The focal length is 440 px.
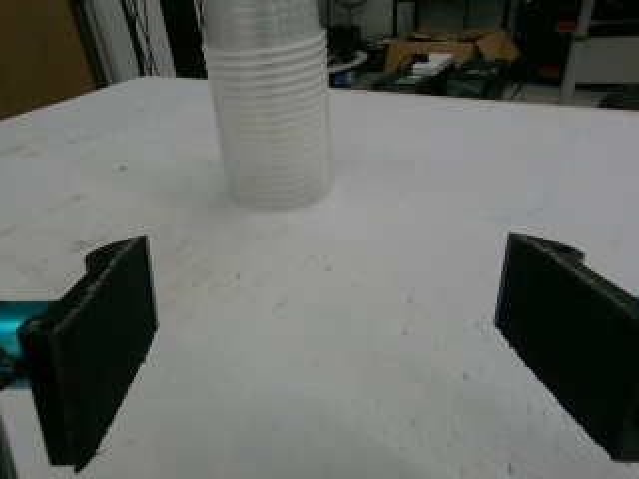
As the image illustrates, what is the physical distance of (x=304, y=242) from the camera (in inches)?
9.13

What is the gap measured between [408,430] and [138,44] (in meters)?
1.379

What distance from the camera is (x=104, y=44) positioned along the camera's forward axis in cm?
176.2

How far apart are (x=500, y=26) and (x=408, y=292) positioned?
296.3 centimetres

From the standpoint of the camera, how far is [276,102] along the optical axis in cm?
22.8

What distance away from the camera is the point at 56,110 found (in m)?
0.521

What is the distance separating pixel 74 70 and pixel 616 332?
2070 mm

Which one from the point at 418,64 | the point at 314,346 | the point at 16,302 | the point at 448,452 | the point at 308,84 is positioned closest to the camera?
the point at 16,302

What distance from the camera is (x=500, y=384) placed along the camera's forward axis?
152 millimetres

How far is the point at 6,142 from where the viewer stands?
42.9cm

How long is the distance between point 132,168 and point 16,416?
0.232 m

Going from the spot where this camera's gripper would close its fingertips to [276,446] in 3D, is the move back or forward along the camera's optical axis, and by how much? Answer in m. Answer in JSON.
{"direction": "forward", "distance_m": 0.023}

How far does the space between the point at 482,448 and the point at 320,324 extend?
0.072 meters

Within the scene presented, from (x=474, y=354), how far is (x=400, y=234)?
0.083m

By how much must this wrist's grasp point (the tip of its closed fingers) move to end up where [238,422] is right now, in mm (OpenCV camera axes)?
(-25, 55, 31)

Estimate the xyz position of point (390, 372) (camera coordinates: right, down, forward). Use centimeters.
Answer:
(2.5, 4.8, 15.9)

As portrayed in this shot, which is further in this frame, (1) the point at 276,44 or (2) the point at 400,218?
(2) the point at 400,218

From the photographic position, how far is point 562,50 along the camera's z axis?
2.354 m

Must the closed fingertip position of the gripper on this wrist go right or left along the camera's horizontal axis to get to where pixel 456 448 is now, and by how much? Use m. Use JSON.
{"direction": "right", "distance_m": 0.042}

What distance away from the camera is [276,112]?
23.1 centimetres

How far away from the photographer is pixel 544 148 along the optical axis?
310 mm

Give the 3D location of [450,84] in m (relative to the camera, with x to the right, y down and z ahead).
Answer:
(0.472, -0.565, 1.629)

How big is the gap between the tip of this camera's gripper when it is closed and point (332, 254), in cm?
10.9

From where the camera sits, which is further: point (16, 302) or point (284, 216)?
point (284, 216)

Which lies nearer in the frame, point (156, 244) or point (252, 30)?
point (252, 30)

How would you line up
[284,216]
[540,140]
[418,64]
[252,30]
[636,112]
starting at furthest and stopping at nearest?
1. [418,64]
2. [636,112]
3. [540,140]
4. [284,216]
5. [252,30]

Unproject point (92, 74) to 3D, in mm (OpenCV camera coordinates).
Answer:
(-981, -715, 1787)
